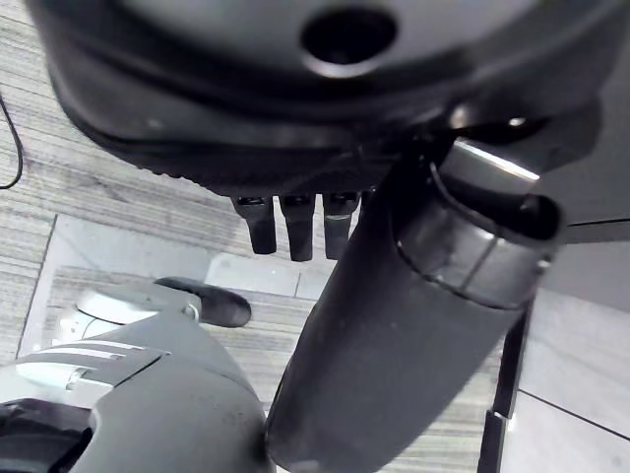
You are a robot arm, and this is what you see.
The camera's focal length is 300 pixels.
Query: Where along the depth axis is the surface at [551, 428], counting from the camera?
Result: 0.653 m.
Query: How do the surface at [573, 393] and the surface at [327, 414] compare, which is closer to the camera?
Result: The surface at [327, 414].
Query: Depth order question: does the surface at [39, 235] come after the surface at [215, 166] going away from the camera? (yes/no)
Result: Yes.
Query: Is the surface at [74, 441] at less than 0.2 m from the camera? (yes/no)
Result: Yes.
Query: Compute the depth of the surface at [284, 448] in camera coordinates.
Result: 0.080 m.
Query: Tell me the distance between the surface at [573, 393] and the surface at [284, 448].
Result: 0.805 m.
